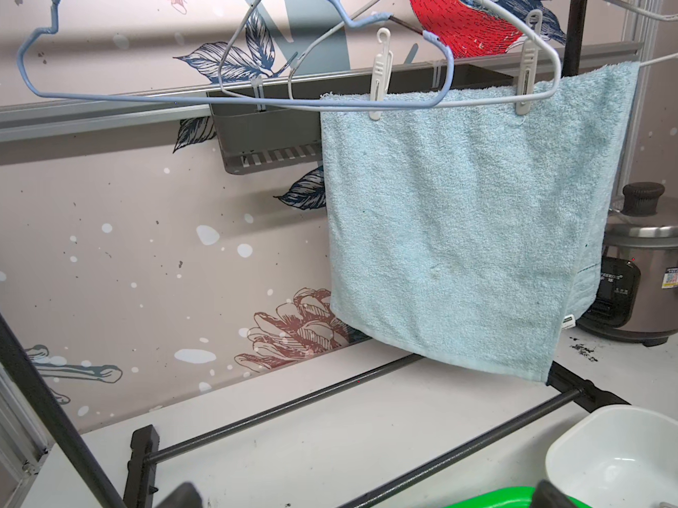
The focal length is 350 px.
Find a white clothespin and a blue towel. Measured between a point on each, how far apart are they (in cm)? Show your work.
White clothespin: at (382, 60), depth ≈ 33.9 cm
Blue towel: at (468, 195), depth ≈ 38.5 cm
Gap in the image plane ≈ 14.8 cm
Depth gap = 38.5 - 33.9 = 4.6 cm
Distance = sqrt(gap in the image plane^2 + depth gap^2) = sqrt(14.8^2 + 4.6^2) = 15.5 cm
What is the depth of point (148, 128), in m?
0.483
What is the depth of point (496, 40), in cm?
61.0
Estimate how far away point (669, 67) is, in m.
0.646
